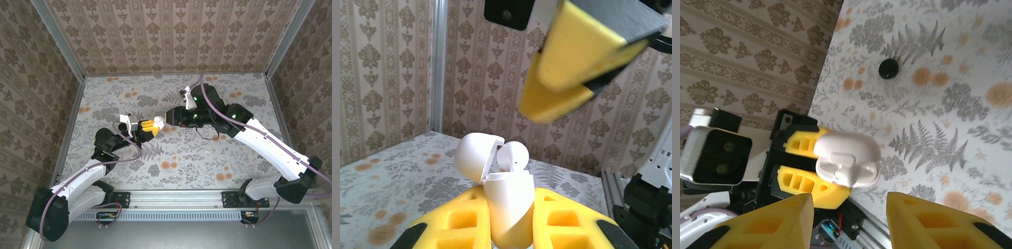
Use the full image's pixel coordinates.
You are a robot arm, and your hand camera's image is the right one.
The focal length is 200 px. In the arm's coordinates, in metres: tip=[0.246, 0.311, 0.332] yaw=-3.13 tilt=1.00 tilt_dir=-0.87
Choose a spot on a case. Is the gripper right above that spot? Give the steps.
Case: at (849, 156)
Where the gripper would land: (992, 183)
Offset right in the image ≈ -0.019 m
Offset up in the image ≈ 0.024 m
Image right, in the arm's axes = (cos(yaw), sin(yaw)) = (cos(-3.13), sin(-3.13)) = (-1.000, -0.012)
Image up, in the arm's axes = (-sin(yaw), cos(yaw)) = (0.012, -1.000)
Move = offset right * image right + offset up * image up = -0.019 * (-1.000, -0.012) + 0.024 * (0.012, -1.000) = (0.019, -0.024) m
Goal = tip + move = (0.246, 0.311) + (0.019, -0.024) = (0.265, 0.287) m
Distance to move = sqrt(0.019^2 + (-0.024)^2) = 0.031 m
Lined up (within 0.02 m)? 0.031 >= 0.02, so no
